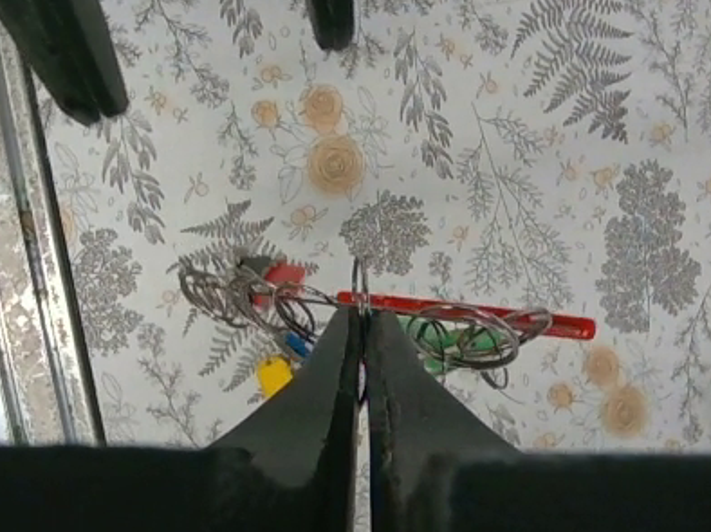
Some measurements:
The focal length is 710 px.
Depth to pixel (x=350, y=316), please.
It's about 13.3 centimeters away.
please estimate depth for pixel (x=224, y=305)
The camera is 47.1 centimeters from pixel (x=224, y=305).
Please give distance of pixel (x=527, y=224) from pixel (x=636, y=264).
~9.4 centimeters
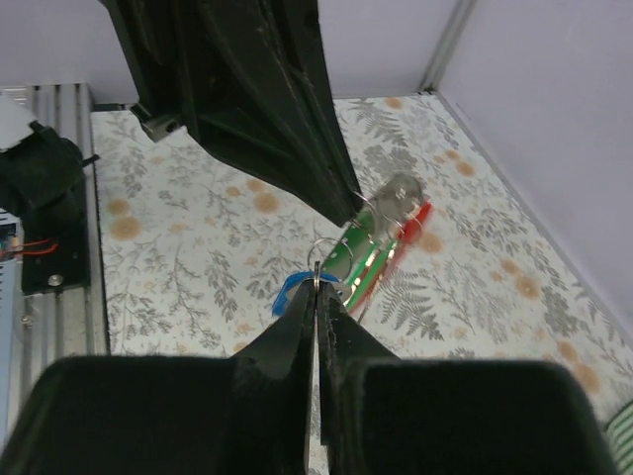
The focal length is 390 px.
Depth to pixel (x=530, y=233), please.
It's about 68.6 centimeters away.
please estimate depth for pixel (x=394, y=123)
The camera is 78.7 centimeters from pixel (x=394, y=123).
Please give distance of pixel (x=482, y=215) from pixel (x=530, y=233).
~9.3 centimeters
